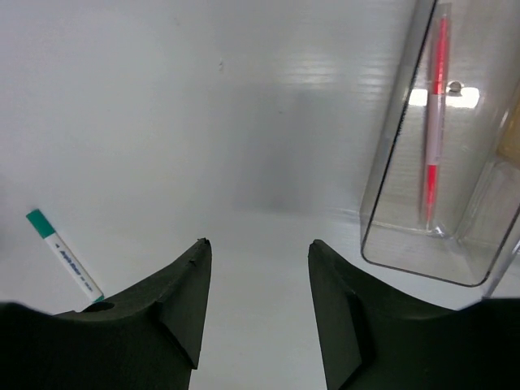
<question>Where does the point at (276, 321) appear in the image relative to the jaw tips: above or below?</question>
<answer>In the image, the point at (276, 321) is below the jaw tips.</answer>
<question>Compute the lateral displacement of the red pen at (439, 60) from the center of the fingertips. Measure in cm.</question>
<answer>Estimate: 11.8 cm right.</answer>
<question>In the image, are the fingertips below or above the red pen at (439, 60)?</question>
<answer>In the image, the fingertips are below the red pen at (439, 60).</answer>
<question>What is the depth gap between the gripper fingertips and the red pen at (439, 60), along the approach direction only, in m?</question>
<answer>0.122 m forward.</answer>
